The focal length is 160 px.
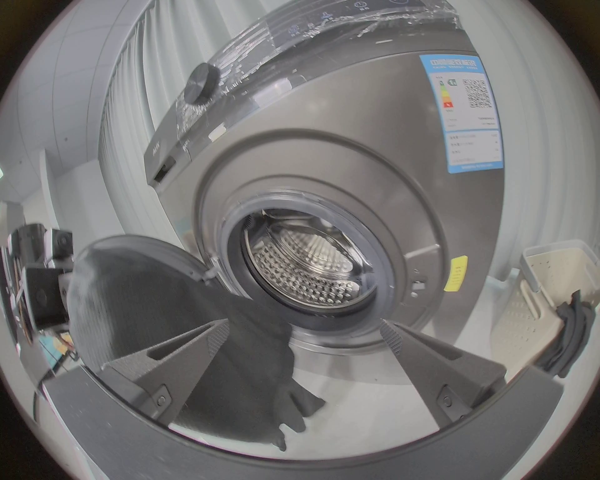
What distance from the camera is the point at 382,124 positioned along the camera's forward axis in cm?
11.5

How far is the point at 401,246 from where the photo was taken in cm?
17.3

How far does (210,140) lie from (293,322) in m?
0.393

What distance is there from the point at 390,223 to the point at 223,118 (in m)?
0.233

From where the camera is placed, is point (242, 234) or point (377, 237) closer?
point (377, 237)

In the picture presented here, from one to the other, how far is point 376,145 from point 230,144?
16.8cm

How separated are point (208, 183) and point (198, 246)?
0.554ft

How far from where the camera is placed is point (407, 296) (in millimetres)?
197

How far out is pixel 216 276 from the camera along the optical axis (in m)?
0.352

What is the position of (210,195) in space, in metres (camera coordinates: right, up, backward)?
(-0.152, 0.074, -0.249)

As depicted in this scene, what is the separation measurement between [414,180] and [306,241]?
469 mm

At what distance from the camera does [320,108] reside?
125 millimetres

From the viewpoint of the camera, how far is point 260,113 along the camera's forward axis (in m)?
0.144

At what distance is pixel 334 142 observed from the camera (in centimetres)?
14.1

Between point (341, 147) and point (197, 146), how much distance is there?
20.3 centimetres

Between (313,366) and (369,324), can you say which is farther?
(313,366)

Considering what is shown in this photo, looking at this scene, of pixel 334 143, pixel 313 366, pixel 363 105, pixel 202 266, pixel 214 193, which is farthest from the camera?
pixel 313 366

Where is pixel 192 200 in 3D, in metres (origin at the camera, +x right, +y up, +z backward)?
(-0.198, 0.072, -0.262)

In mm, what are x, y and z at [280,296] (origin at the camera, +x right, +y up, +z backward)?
(-53, -150, -414)

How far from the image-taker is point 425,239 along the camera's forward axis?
15.3 cm

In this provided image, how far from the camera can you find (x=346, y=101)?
0.374ft

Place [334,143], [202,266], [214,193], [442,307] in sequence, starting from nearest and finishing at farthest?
[334,143]
[442,307]
[214,193]
[202,266]

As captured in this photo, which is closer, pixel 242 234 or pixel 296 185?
pixel 296 185
